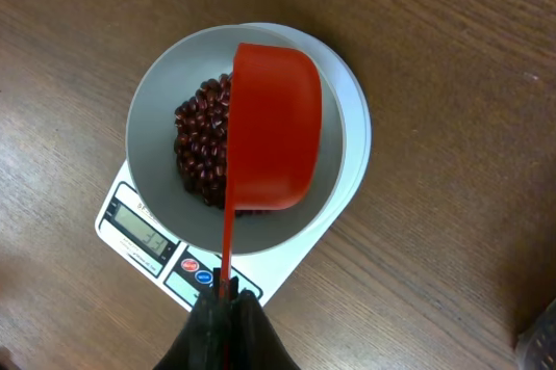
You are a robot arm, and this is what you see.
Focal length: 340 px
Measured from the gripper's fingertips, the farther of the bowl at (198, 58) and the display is the display.
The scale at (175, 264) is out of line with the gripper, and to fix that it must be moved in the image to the right.
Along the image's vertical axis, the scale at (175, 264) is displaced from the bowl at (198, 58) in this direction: down.
